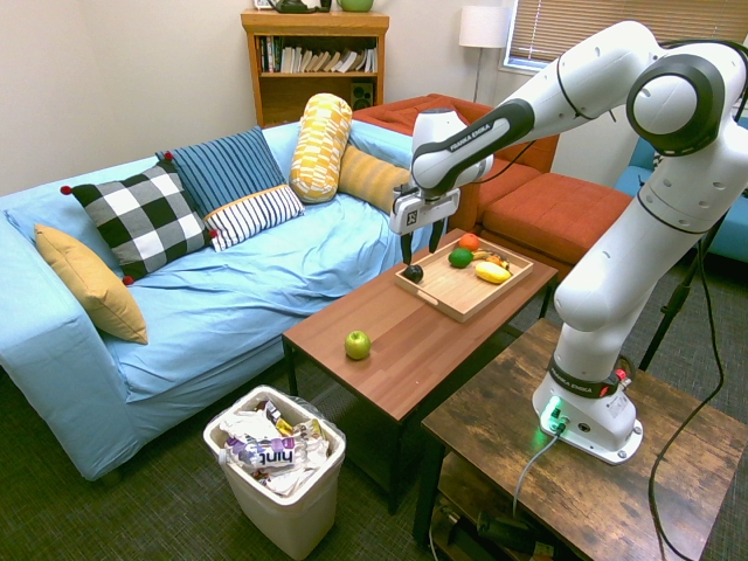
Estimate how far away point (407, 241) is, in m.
1.077
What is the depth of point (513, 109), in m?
0.742
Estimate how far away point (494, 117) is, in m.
0.763
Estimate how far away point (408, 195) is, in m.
1.015
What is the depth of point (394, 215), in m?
1.019
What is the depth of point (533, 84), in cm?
73.9
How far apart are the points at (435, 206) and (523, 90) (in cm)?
36.5
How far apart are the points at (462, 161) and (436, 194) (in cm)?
9.3
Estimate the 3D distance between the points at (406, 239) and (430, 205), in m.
0.095
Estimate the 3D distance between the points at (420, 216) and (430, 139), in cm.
17.6
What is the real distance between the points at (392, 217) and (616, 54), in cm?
51.3
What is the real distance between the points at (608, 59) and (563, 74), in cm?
6.3
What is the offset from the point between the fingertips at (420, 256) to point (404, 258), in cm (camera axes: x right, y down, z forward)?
-3.9, 0.7, -2.9
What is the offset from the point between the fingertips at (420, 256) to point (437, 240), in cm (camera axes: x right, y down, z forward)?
4.3, -4.1, 0.1
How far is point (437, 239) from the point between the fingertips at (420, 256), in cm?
6.1
